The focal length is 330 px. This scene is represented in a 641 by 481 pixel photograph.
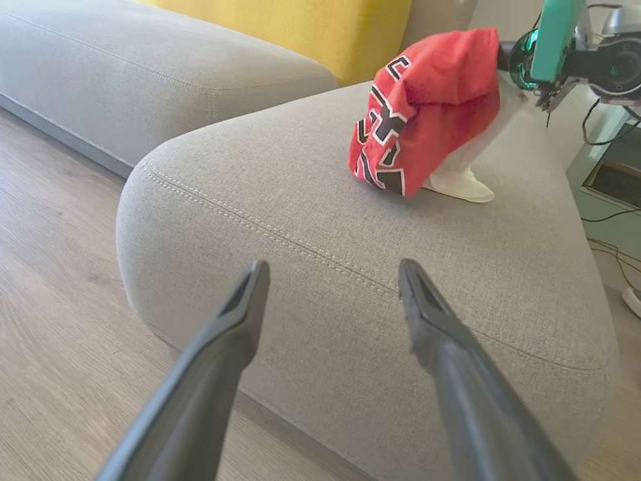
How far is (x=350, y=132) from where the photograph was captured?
441 mm

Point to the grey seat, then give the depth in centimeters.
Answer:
(331,254), 28.8 centimeters

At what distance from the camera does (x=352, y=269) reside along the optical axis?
0.921ft

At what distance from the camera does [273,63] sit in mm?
762

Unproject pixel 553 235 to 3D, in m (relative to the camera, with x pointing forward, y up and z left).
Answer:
(0.334, 0.005, -0.249)

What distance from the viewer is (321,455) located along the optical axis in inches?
18.11

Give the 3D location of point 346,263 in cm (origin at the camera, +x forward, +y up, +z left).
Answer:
(28.3, -2.0, -2.2)

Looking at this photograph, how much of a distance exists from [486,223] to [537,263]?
60 millimetres

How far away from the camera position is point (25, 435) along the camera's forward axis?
16.70 inches

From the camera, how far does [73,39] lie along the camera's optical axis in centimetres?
70.6

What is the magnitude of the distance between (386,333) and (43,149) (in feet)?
3.717

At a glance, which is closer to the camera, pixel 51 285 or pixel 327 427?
pixel 327 427

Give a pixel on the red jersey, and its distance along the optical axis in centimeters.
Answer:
(445, 87), 25.4 centimeters

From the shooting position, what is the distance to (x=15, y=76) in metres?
0.840

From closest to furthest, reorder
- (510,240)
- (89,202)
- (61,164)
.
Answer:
(510,240), (89,202), (61,164)

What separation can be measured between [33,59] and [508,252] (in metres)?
1.073

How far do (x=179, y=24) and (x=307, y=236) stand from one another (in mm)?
862

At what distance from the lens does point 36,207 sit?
29.88 inches

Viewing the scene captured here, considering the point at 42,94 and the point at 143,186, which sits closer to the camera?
the point at 143,186
